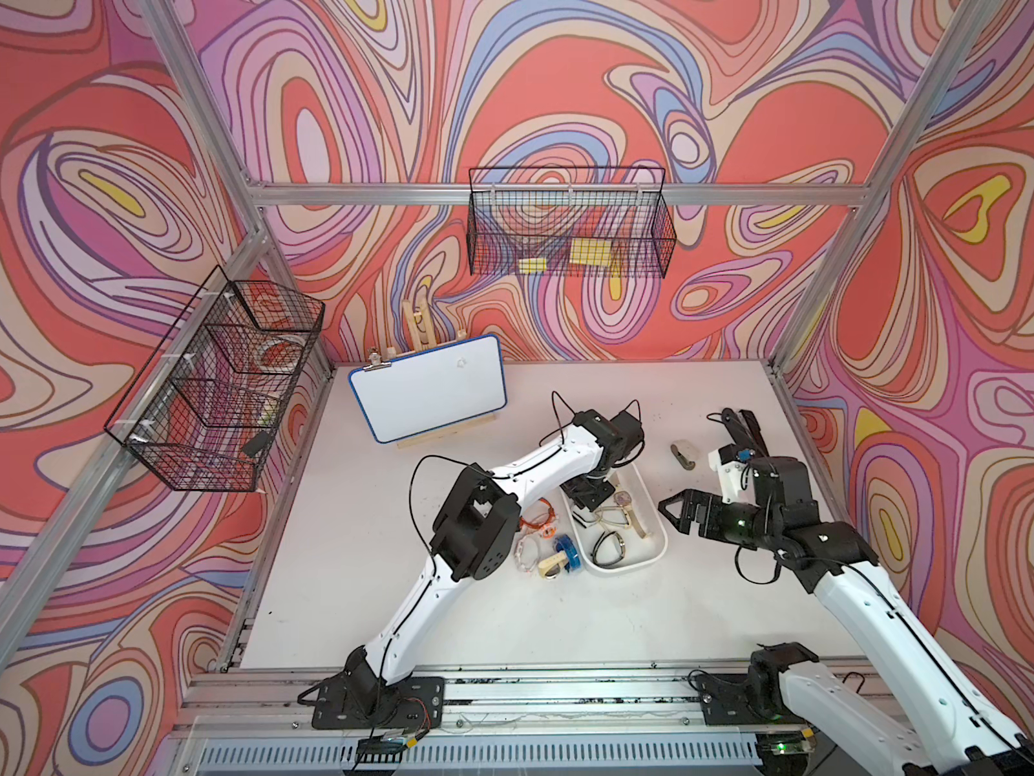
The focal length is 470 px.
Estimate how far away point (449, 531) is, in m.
0.617
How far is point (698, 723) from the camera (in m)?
0.743
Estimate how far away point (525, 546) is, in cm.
91.0
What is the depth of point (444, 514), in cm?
61.3
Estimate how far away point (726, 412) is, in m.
1.088
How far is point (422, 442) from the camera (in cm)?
104.9
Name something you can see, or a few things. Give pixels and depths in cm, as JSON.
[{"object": "blue framed whiteboard", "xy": [422, 390], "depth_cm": 91.3}]
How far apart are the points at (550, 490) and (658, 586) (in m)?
0.375
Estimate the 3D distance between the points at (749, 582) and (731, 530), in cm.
7.4
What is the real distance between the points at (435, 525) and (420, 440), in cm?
43.9
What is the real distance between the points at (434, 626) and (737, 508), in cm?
45.6
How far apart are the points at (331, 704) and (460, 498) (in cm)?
44.1
